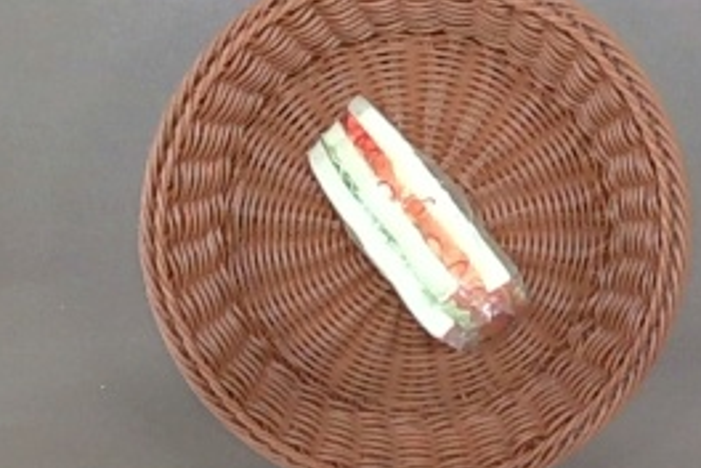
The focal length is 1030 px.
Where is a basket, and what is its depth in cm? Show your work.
Location: (237, 323)
Endpoints: (221, 421), (610, 32)
Size in pixels = sqrt((610 - 221)^2 + (421 - 32)^2) = 550 px
True size: about 29.3 cm
Depth = focal length * true size / size in pixels = 1030 * 29.3 / 550 = 54.9 cm
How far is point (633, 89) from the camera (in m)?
0.534
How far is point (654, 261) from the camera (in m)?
0.562
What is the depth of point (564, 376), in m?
0.596
